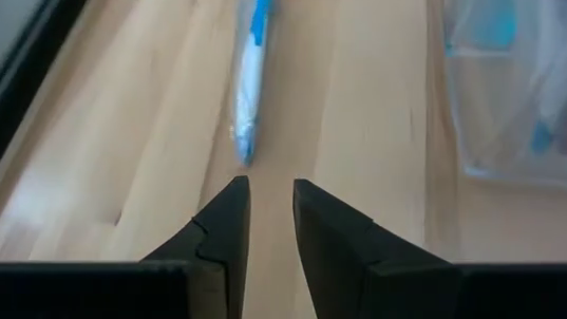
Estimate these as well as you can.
Q1. Is the gripper pointing at the toothbrush at pixel (249, 81) tightly enough, meaning within 0.029 m?
A1. yes

Q2. How far forward along the tool axis does the toothbrush at pixel (249, 81) sit relative to the gripper's fingertips?
A2. approximately 0.09 m

